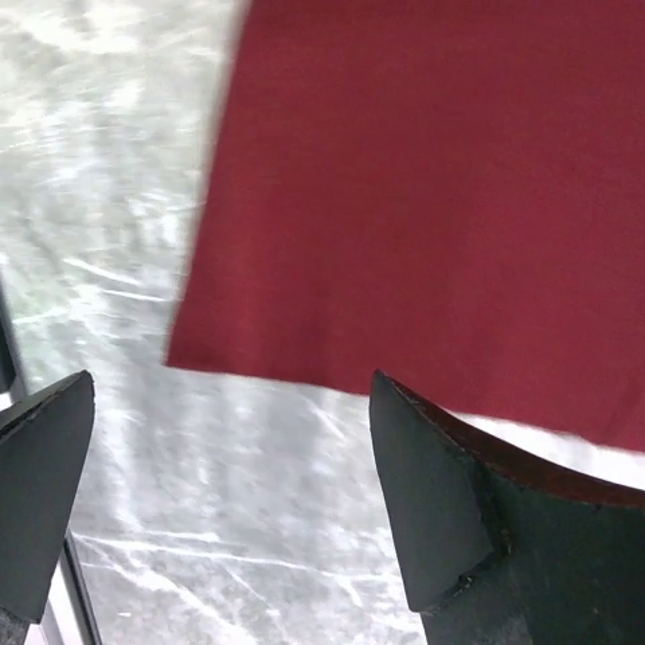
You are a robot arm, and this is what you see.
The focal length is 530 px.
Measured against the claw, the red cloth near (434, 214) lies right.
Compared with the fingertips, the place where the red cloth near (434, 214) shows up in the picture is higher.
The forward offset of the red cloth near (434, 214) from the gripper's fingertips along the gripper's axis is 2.0 in.
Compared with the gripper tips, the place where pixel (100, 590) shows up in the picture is lower.
